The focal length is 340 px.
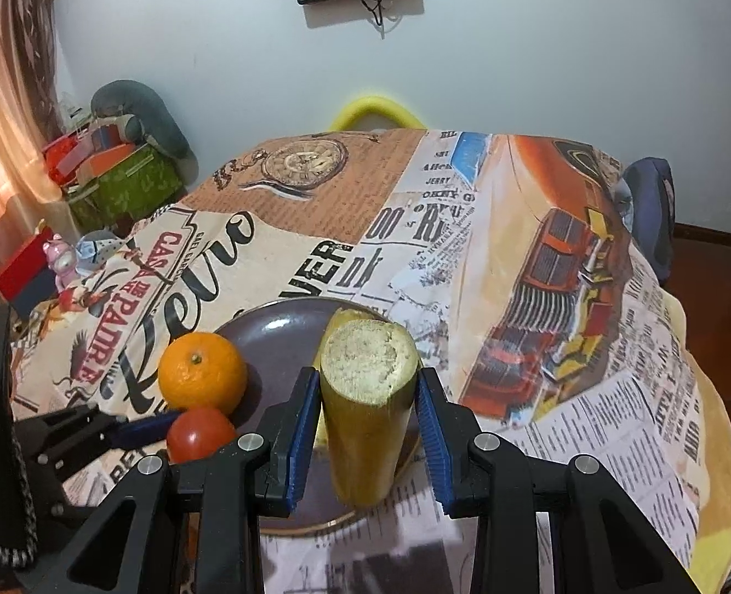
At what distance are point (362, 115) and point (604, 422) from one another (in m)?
1.209

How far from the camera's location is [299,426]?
0.086 meters

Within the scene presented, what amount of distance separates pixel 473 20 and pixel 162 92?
132.6cm

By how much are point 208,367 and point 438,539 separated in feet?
0.595

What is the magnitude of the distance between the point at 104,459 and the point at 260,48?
1345 millimetres

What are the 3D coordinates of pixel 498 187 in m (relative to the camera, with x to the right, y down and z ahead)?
(0.157, -0.129, 0.364)

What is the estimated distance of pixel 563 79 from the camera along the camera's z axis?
2.767 feet

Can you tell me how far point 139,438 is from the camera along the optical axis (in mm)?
155

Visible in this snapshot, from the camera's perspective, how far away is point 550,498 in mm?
60

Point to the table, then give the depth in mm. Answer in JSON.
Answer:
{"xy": [594, 344], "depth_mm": 221}

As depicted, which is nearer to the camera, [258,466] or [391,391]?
[258,466]

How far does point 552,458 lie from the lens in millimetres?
173

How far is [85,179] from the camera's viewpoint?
1.012 m

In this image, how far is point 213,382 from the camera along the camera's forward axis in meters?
0.203

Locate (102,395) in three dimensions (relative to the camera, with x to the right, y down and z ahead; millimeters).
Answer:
(-263, 99, 254)

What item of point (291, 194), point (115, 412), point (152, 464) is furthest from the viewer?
point (291, 194)

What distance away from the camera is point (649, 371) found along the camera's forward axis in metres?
0.191

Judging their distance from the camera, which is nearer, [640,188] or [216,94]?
[640,188]
